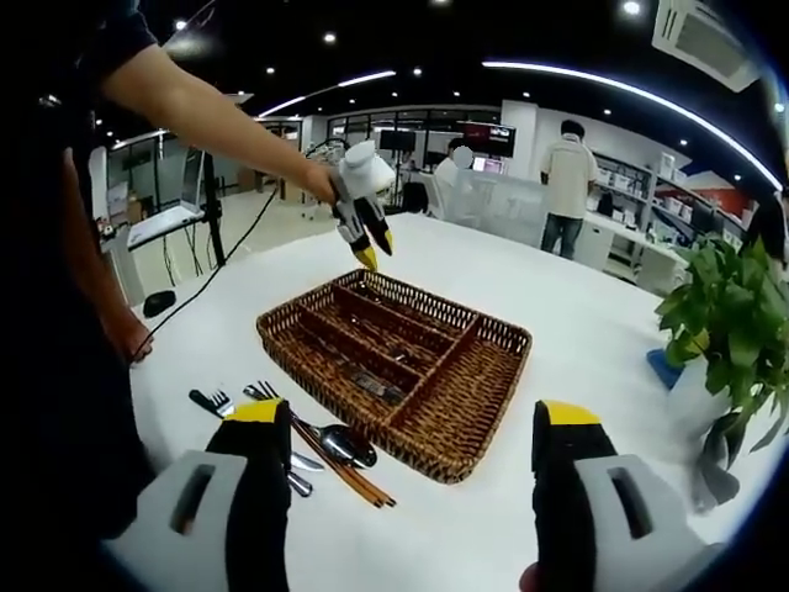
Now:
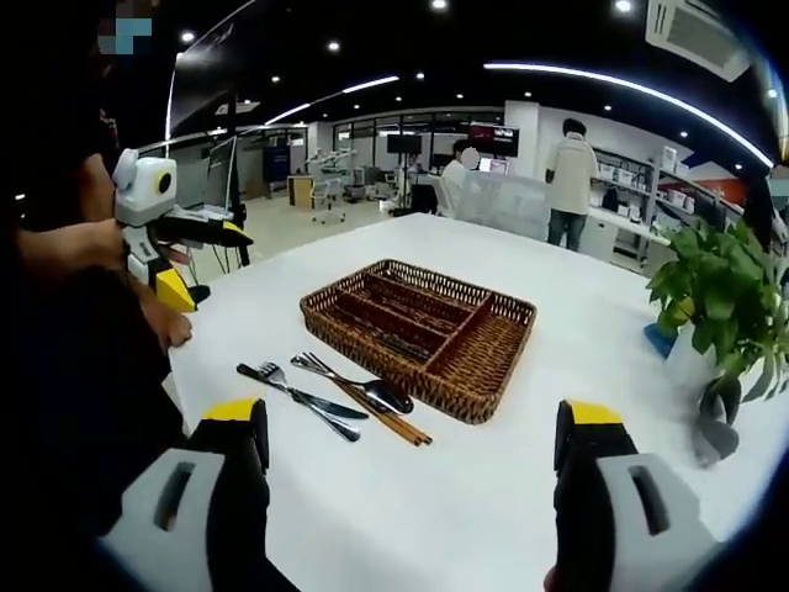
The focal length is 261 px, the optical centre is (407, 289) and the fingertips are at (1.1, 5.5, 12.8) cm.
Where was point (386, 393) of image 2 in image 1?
[345, 441]
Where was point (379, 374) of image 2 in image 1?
[338, 415]
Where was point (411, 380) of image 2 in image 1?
[373, 430]
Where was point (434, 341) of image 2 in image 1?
[406, 378]
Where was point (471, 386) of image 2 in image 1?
[448, 435]
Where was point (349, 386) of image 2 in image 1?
[305, 428]
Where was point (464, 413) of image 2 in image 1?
[436, 472]
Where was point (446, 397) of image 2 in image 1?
[415, 455]
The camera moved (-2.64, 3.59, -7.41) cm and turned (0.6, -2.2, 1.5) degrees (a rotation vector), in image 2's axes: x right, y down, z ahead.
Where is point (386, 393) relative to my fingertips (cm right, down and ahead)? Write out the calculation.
Match in image 1: (345, 441)
Lens distortion: too large to triangulate
Depth by eye ≈ 31.9 cm
Right of the camera ≈ -2.8 cm
Down from the camera ≈ 13.7 cm
From the fingertips = (right, down, depth) - fingertips = (-2.8, 13.7, 31.9) - (1.1, 5.5, 12.8) = (-3.9, 8.2, 19.1) cm
Would the fingertips close on that exact spot? no
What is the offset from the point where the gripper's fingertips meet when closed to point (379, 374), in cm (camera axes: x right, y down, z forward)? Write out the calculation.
Match in image 1: (338, 415)
Lens distortion: too large to triangulate
Depth by eye ≈ 34.9 cm
Right of the camera ≈ -4.0 cm
Down from the camera ≈ 11.9 cm
From the fingertips = (right, down, depth) - fingertips = (-4.0, 11.9, 34.9) - (1.1, 5.5, 12.8) = (-5.1, 6.4, 22.1) cm
Would the fingertips close on that exact spot? no
